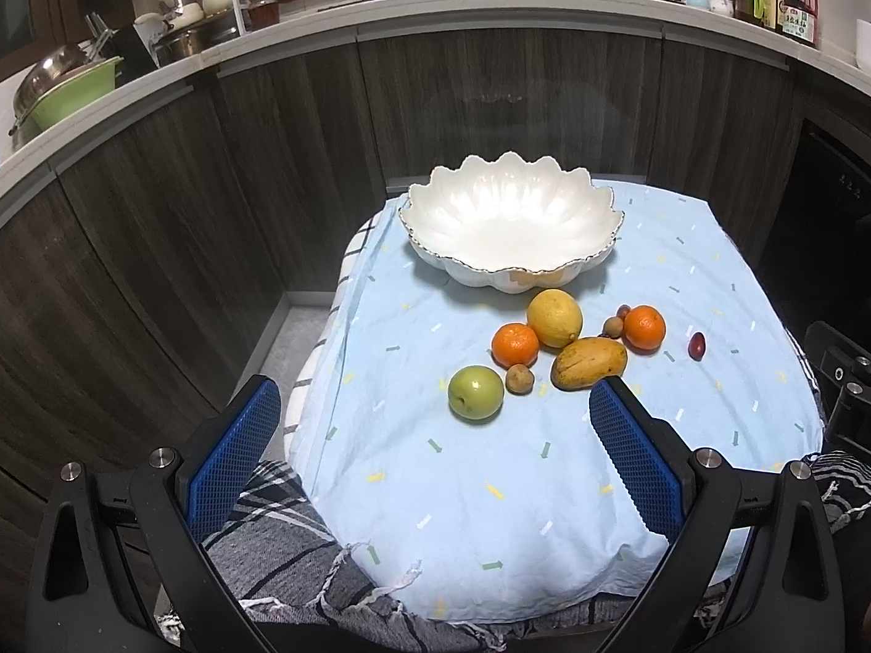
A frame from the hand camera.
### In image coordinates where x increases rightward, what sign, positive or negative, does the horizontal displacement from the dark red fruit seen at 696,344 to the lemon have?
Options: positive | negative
negative

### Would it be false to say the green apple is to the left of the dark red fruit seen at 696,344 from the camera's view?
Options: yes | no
no

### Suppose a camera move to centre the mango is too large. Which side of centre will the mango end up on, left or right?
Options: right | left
left

